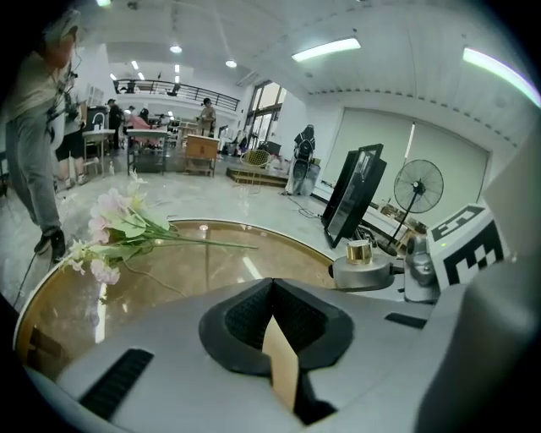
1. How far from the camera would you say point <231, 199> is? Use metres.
Approximately 1.63 metres.
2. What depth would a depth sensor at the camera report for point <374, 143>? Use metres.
Approximately 2.21 metres.
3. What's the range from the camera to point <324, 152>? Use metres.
Approximately 2.98 metres.
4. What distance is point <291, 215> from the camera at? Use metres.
Approximately 1.71 metres.
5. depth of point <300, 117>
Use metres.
Approximately 3.30 metres.
